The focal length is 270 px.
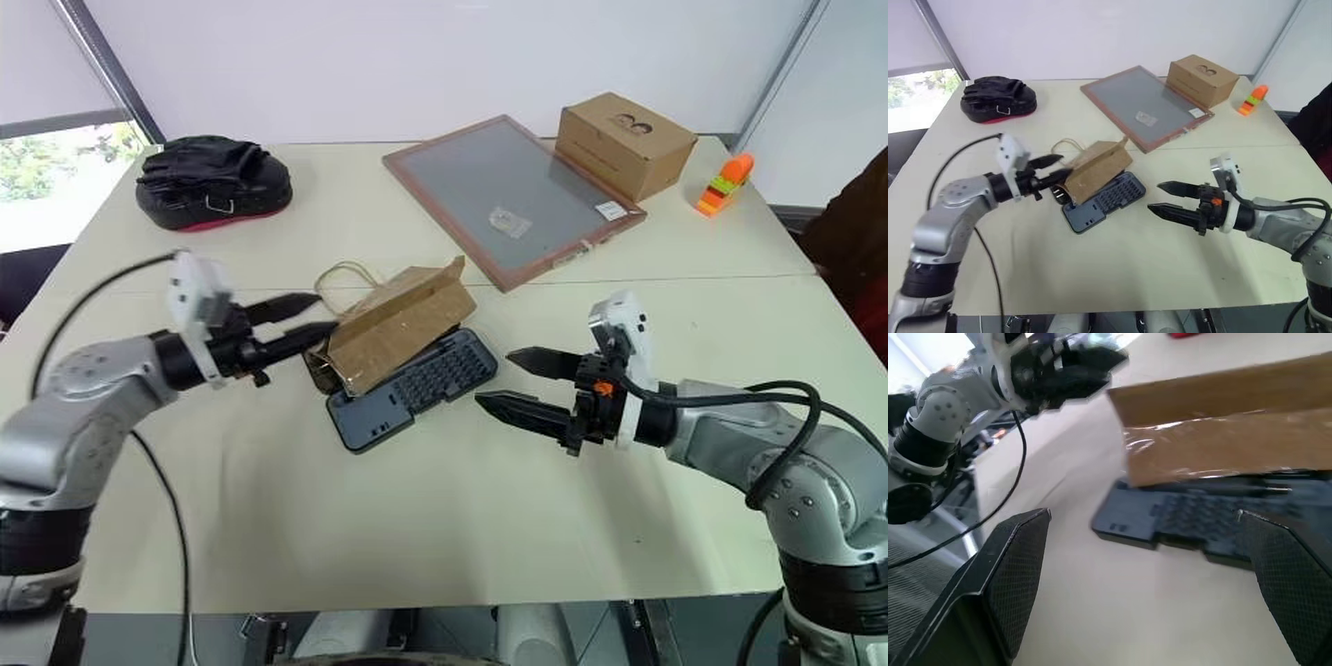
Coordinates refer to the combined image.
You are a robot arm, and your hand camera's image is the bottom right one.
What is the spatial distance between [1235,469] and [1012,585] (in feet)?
0.72

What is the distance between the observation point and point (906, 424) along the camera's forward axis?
28.5cm

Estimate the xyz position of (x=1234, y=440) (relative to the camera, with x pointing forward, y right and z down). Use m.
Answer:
(0.240, 0.112, -0.051)

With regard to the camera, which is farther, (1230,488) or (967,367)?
(967,367)

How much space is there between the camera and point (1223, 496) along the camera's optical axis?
23.5 cm

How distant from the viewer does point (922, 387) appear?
0.28 metres

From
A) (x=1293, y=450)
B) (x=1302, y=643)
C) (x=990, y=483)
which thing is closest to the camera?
(x=1302, y=643)

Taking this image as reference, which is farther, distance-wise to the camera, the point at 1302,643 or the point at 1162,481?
the point at 1162,481

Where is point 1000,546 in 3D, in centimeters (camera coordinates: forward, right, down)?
(6.7, -2.6, 1.2)

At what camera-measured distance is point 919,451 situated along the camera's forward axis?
29.5cm

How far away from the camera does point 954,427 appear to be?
29.7 cm

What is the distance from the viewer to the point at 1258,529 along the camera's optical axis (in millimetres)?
87

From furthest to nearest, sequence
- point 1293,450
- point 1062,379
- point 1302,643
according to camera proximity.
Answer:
point 1062,379, point 1293,450, point 1302,643

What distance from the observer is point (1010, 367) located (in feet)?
0.87

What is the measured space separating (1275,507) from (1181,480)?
0.08 meters

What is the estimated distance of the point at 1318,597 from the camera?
6.3cm

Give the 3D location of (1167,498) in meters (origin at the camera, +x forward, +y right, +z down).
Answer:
(0.264, 0.059, -0.001)

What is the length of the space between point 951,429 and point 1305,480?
343 mm

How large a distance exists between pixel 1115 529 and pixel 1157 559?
2.01 inches

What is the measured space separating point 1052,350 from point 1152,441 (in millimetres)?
134

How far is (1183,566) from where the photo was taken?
0.746ft

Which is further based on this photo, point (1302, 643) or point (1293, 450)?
point (1293, 450)

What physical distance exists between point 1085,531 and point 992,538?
0.24 metres
